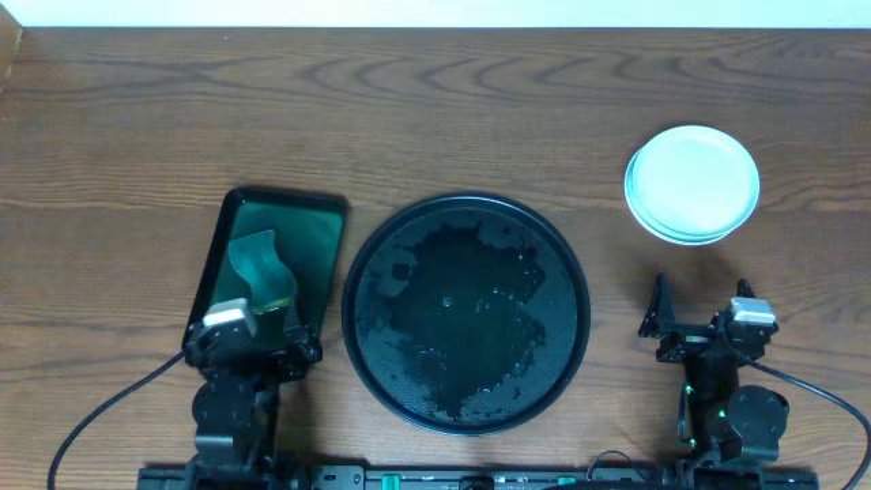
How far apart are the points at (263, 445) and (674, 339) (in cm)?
45.6
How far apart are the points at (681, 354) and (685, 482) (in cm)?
14.1
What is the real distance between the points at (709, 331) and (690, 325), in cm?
2.1
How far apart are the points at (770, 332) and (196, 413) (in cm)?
61.7
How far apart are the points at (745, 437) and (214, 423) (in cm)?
49.0
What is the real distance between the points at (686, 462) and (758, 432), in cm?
9.8
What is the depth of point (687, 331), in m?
0.69
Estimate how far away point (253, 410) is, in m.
0.58
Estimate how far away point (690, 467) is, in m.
0.65
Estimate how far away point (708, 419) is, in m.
0.64
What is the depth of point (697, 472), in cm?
64.8
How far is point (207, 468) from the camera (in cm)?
58.9
